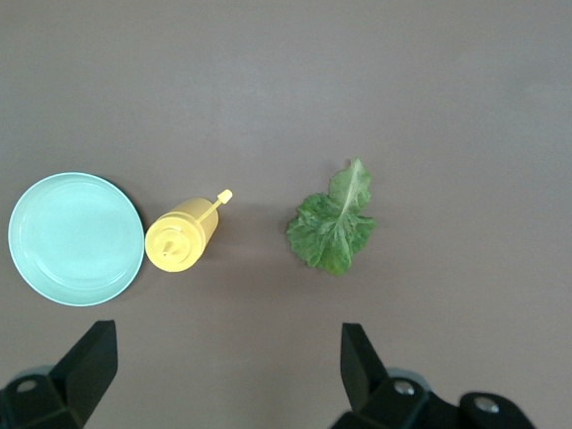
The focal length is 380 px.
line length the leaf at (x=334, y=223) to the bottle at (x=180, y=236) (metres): 0.250
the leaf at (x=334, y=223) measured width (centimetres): 10.9
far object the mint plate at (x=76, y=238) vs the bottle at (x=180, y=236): mint plate
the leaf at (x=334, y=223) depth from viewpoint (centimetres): 55.8
